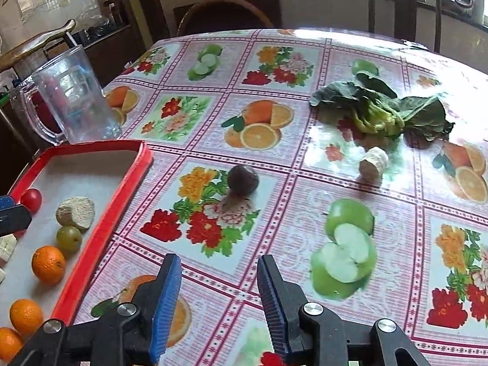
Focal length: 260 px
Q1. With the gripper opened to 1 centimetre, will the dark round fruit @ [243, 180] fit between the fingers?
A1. no

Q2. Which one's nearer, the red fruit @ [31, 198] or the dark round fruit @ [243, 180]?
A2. dark round fruit

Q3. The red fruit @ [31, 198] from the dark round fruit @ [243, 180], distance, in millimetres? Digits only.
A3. 268

